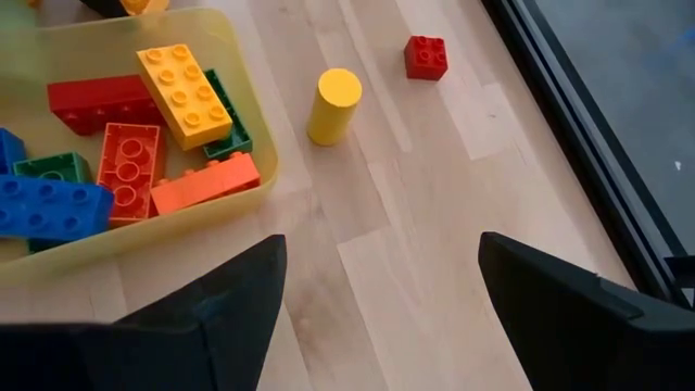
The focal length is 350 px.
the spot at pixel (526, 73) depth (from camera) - 14 inches.
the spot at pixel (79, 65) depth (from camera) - 9 inches.
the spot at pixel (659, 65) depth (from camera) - 70 inches.
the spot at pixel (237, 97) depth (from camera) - 9 inches.
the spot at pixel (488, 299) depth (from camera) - 11 inches.
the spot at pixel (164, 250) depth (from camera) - 9 inches.
